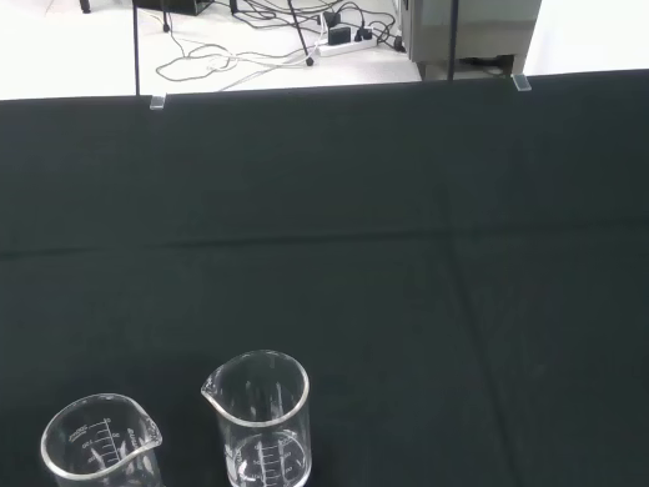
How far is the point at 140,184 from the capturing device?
0.889 metres

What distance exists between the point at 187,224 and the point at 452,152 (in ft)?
1.090

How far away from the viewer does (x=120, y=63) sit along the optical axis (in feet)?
9.153

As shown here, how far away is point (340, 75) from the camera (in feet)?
8.878

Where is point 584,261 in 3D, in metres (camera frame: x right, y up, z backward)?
(0.261, -0.018, -0.766)

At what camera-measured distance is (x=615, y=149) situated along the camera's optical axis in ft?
3.044

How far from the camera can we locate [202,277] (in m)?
0.757

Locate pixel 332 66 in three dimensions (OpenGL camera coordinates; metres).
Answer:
(0.029, 0.636, -2.768)

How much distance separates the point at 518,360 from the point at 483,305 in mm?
73

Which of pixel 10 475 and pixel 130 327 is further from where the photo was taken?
pixel 130 327

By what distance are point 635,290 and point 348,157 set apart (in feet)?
1.192

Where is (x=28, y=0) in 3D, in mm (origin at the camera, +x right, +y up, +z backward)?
(-1240, 1017, -3259)

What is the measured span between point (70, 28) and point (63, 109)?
2.202 metres

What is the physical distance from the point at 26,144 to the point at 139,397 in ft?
1.528

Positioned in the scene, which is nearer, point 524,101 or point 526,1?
point 524,101

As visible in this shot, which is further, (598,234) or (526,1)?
(526,1)

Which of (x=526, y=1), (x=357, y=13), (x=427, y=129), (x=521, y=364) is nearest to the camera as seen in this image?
(x=521, y=364)

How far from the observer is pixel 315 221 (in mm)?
827

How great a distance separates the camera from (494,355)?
0.668 m

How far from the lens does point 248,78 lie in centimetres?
271.3

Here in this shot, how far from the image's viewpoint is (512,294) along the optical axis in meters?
0.730

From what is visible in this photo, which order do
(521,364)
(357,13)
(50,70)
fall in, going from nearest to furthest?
(521,364) < (50,70) < (357,13)

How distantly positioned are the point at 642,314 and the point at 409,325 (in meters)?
0.214
